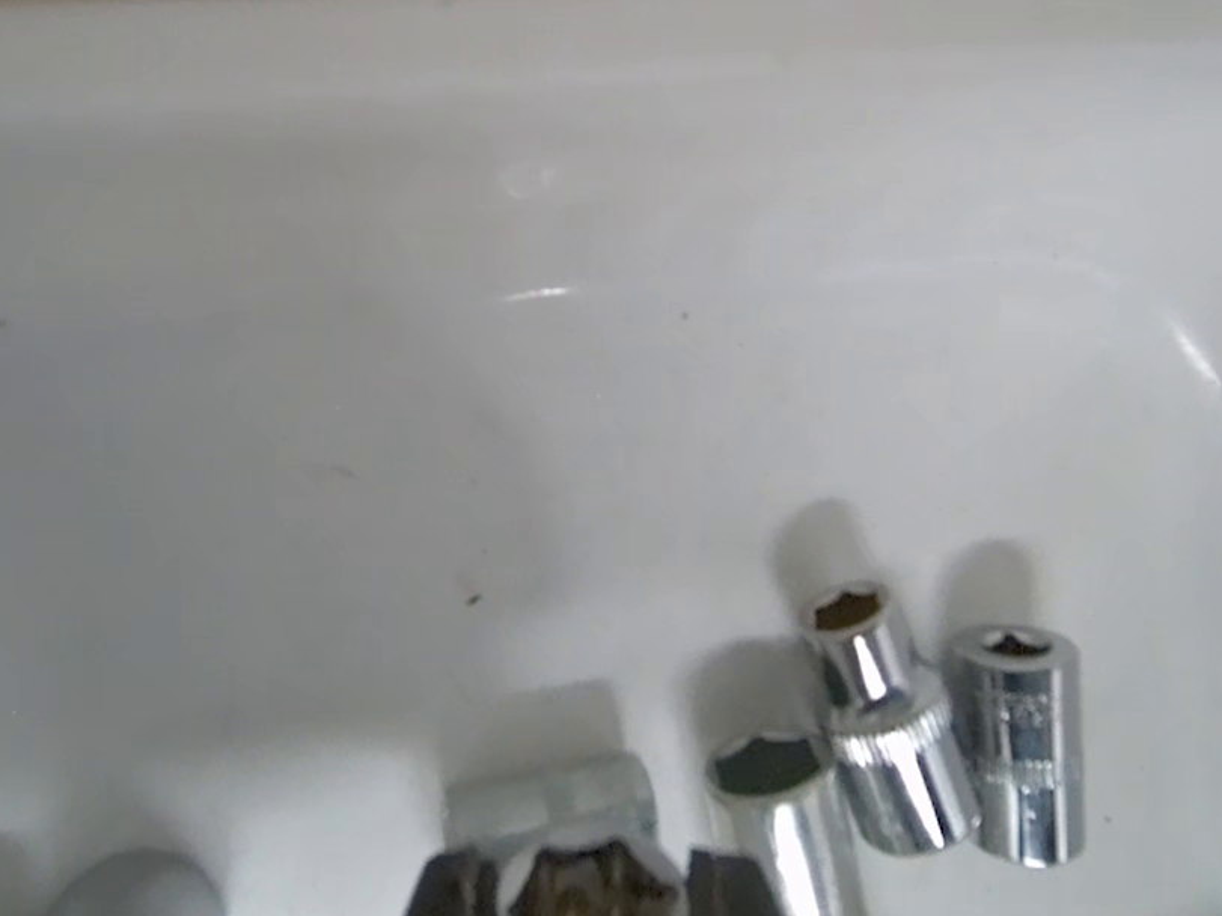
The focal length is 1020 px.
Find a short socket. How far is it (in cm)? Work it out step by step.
Pixel: (1011, 668)
Edge pixels: (963, 748), (1079, 743)
Size in pixels = √((1079 - 963)² + (748 - 743)²) = 116 px
Physical size ≈ 1.5 cm
Distance = focal length × physical size / size in pixels = 1020 × 1.5 / 116 = 13.2 cm
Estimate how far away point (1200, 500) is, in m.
0.148
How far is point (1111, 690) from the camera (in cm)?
14.8
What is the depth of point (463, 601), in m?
0.124
